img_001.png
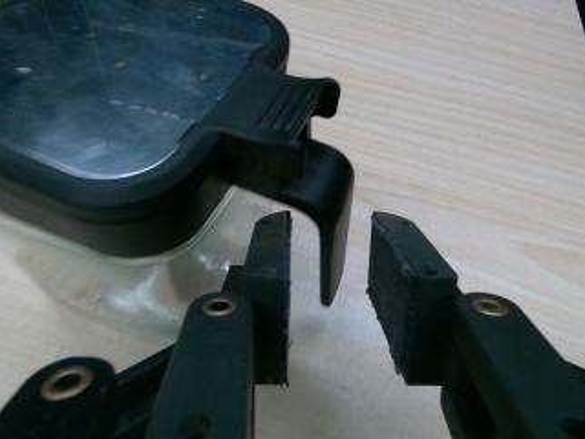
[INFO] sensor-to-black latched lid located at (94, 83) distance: 8.6 cm
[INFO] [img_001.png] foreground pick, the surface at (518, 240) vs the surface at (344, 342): the surface at (344, 342)
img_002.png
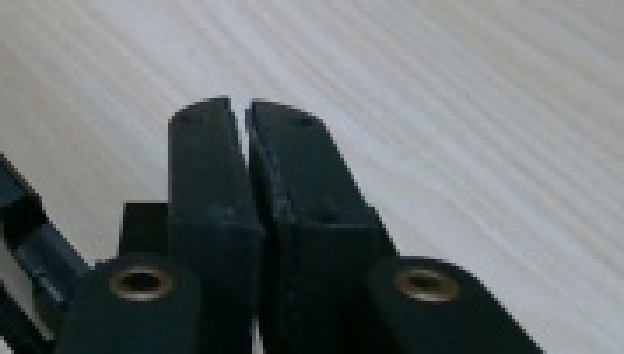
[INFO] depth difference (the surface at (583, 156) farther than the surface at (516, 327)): 22.3 cm
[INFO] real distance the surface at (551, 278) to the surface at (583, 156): 4.9 cm
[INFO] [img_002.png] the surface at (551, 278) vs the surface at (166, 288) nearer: the surface at (166, 288)
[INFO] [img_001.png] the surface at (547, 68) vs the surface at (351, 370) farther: the surface at (547, 68)
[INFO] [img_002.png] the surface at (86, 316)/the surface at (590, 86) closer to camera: the surface at (86, 316)
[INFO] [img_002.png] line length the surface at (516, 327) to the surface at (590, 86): 25.5 cm
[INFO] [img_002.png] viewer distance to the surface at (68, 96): 27.5 cm
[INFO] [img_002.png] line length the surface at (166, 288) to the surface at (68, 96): 22.2 cm
